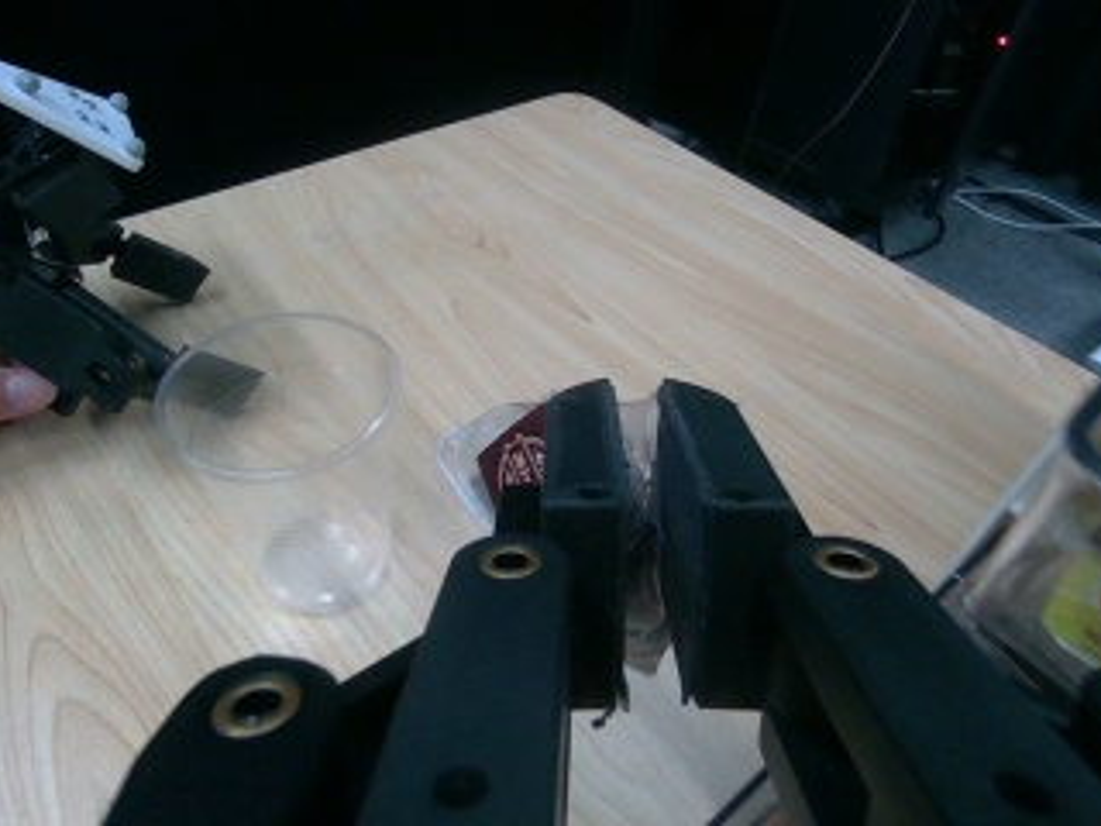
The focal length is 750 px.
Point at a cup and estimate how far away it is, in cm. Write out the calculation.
Position in the image: (280, 390)
Edges: (276, 314), (276, 600)
Span in the image = 600 - 314 = 286 px
Physical span ≈ 9.9 cm
Depth = focal length · physical span / span in the image = 750 · 9.9 / 286 = 26.0 cm
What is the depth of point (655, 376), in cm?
37.6
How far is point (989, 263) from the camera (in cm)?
161.0
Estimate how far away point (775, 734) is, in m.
0.075
